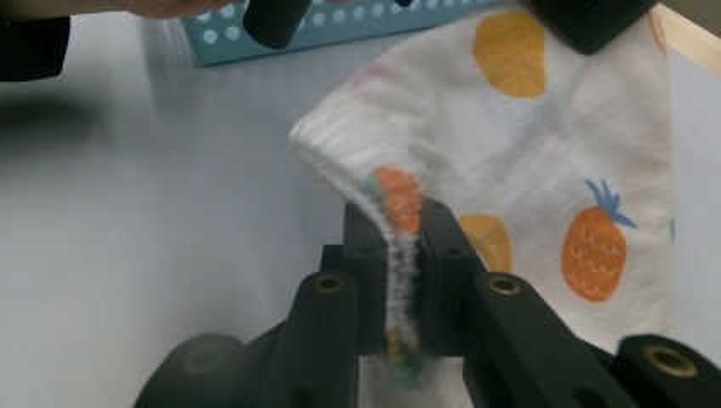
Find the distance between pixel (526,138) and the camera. 0.112 meters.
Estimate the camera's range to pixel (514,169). 0.111 meters.
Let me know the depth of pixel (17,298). 0.163 meters.
